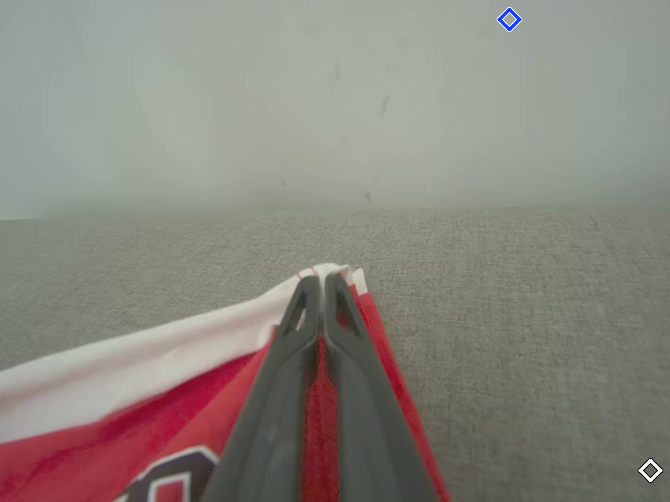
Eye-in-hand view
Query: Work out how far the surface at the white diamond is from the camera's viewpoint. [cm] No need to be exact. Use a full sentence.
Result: The z-distance from the camera to the surface at the white diamond is 8 cm.
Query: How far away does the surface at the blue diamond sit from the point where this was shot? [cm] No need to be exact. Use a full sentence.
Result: The distance from the camera to the surface at the blue diamond is 20 cm.
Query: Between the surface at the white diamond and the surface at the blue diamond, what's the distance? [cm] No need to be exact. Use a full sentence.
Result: The surface at the blue diamond lies at a distance from the surface at the white diamond of about 23 cm.
